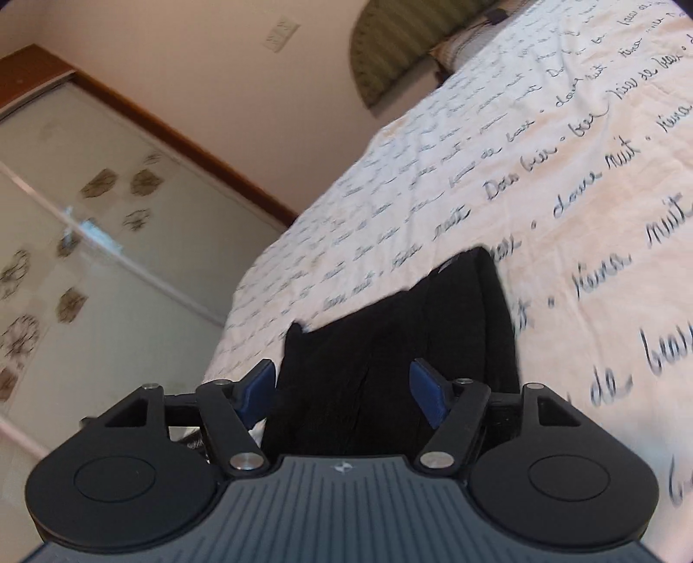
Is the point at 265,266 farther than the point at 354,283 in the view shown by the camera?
Yes

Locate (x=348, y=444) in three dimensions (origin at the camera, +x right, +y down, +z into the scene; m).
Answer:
(-0.001, 0.111, 0.215)

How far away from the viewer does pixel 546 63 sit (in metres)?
0.277

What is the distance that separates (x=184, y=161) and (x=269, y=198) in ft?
1.777

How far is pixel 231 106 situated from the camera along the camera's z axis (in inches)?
52.82

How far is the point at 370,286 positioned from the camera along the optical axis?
1.168 ft

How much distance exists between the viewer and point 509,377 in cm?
15.7

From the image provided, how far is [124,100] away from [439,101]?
1.815 metres

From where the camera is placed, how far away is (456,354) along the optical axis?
0.189 metres

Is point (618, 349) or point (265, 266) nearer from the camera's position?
point (618, 349)

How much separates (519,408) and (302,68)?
1.512m

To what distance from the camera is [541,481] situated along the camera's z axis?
4.4 centimetres

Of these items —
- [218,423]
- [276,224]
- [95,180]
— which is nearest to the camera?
[218,423]

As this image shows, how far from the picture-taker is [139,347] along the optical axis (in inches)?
37.28

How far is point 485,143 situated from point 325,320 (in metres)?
0.286

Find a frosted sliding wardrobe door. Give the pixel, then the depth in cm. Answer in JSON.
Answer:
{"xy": [87, 243], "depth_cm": 93.6}

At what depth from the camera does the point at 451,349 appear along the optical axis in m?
0.193

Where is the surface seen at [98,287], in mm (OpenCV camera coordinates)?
(-913, -10, 915)
